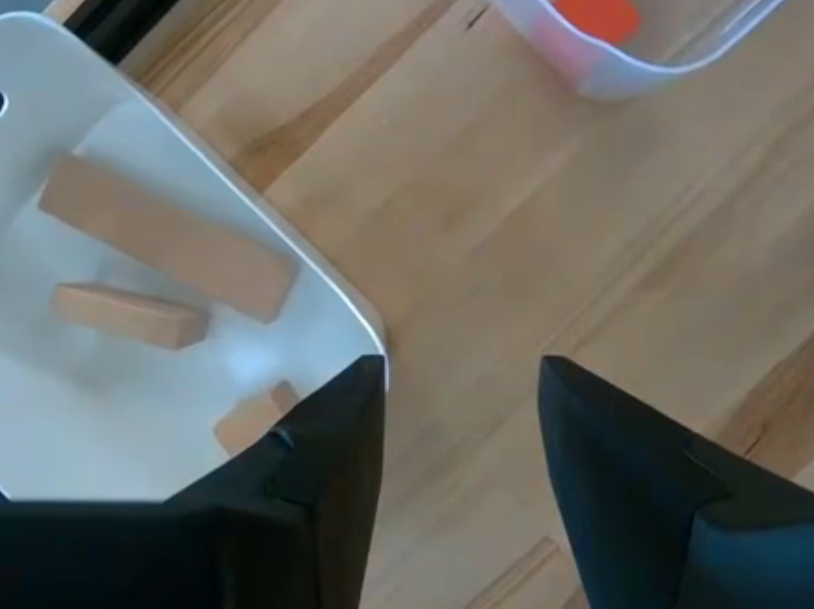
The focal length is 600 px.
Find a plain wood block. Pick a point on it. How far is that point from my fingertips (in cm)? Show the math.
Where the fingertips would meet: at (472, 388), depth ≈ 11.0 cm
Plain wood block: at (91, 199), depth ≈ 28.5 cm
Forward = object depth − fingertip depth = 28.5 − 11.0 = 17.5 cm
Right of the fingertips ≈ -16.4 cm
Down from the fingertips ≈ -5.9 cm
Straight-line distance = √(forward² + right² + down²) = √(17.5² + (-16.4)² + (-5.9)²) = 24.7 cm
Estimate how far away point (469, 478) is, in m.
0.29
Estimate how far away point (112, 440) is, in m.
0.29
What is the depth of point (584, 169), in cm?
27.8
